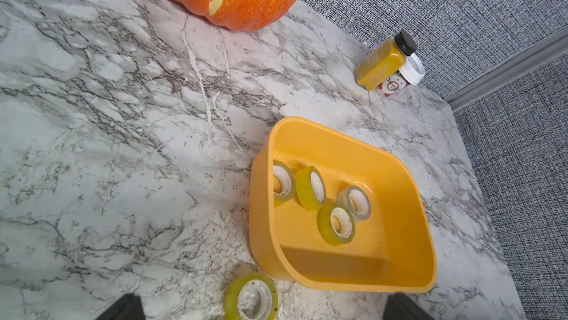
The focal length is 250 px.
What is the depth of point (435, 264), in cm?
29.6
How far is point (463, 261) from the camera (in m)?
0.447
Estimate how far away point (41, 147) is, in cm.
19.9
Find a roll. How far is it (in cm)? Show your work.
Location: (252, 299)
Opposite edges: (223, 305), (278, 302)
Size in pixels = √((278 − 223)² + (305 − 302)²) = 55 px
Physical size ≈ 4.9 cm
Distance from the camera = focal length × physical size / size in pixels = 250 × 4.9 / 55 = 22.3 cm
